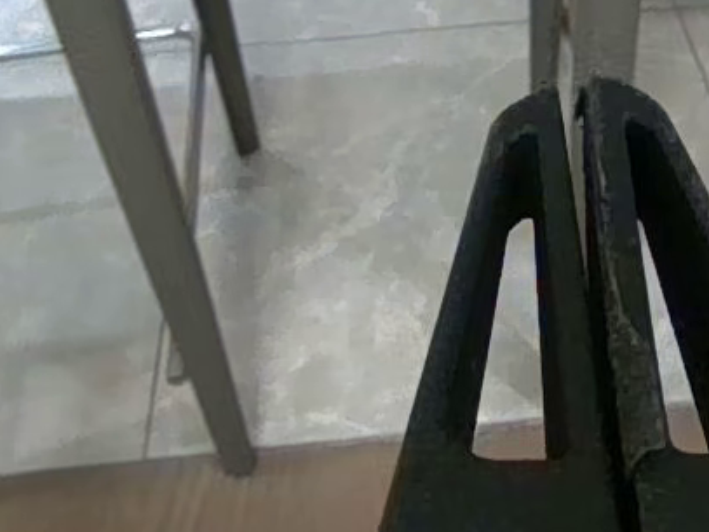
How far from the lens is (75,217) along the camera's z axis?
3.847ft

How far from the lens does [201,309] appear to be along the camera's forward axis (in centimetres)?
80.7

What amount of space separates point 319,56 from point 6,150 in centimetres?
36.0

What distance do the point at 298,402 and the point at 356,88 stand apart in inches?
16.83

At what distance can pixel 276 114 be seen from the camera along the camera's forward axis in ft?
4.089

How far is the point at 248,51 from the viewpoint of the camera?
4.377ft

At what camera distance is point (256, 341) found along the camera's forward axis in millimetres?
1034

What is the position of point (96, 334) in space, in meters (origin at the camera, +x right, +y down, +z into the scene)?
(-0.229, 0.058, 1.059)

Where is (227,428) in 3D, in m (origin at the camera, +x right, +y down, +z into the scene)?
(-0.094, 0.122, 0.896)

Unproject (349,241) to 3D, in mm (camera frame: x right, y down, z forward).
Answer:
(-2, -26, 1104)

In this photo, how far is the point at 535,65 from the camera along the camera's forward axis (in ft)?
3.768

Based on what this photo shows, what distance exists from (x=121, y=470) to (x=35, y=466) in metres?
0.071

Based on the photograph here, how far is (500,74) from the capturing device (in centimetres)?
125.5

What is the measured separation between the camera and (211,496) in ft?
3.060

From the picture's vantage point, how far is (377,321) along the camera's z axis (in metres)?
1.031
